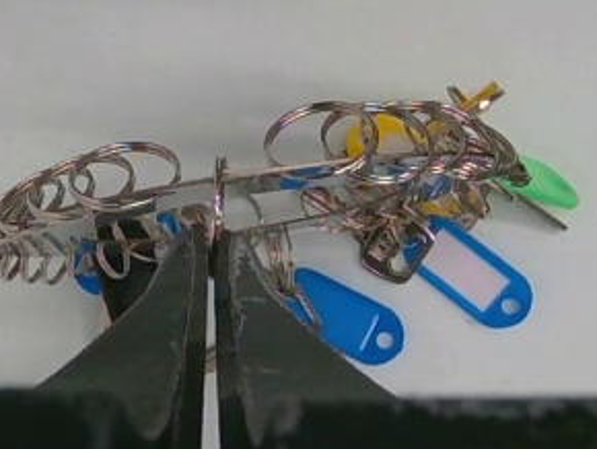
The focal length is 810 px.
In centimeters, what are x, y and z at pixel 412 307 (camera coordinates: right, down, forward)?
(4.0, 2.9, 29.4)

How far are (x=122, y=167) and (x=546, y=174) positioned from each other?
6.06 inches

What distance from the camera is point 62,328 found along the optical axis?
1.006ft

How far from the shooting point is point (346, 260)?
29.5cm

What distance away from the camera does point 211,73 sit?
11.66 inches

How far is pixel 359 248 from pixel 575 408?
258mm

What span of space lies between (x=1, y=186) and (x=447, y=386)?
18.3cm

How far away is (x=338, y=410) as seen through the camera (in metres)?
0.035

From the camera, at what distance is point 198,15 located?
29.5cm

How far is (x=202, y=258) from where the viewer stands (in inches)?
5.00

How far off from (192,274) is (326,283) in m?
0.180

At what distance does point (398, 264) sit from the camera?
29.2 centimetres

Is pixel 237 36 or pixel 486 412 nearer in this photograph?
pixel 486 412

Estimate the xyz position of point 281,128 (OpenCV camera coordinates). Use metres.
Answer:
(-0.007, -0.035, 0.294)

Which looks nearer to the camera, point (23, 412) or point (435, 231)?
point (23, 412)

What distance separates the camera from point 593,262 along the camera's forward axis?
28.8cm

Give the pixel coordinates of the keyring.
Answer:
(235,182)
